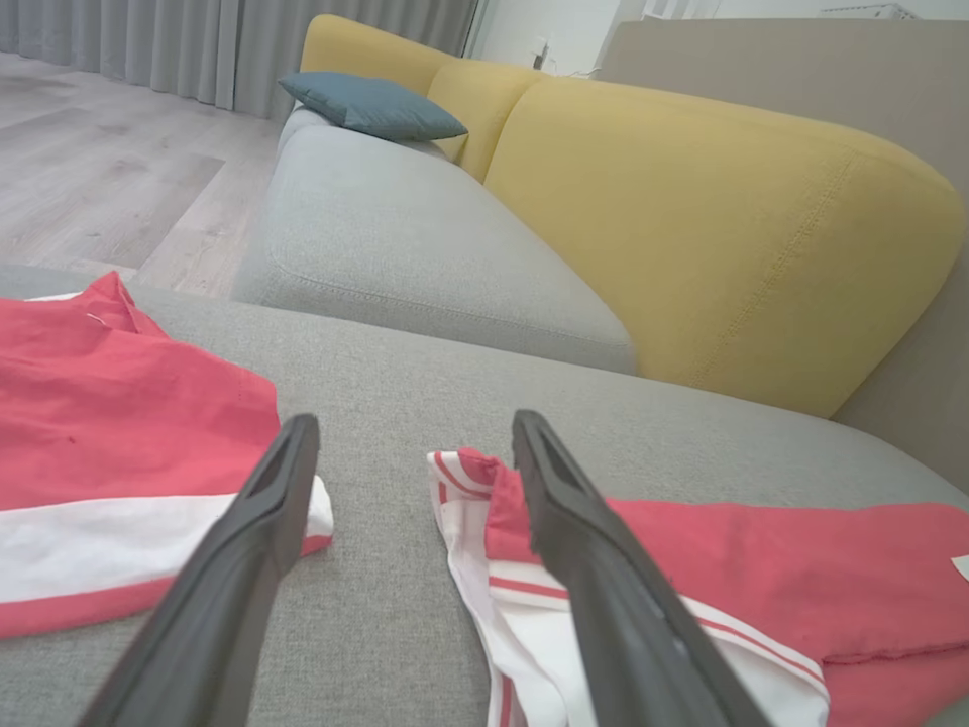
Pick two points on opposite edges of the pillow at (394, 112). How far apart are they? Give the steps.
True span: about 64.2 cm
Opposite edges: (281, 80), (466, 132)
Span in the image = sqrt((466 - 281)^2 + (132 - 80)^2) = 192 px
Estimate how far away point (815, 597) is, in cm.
23.8
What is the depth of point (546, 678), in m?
0.17
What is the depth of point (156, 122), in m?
2.34
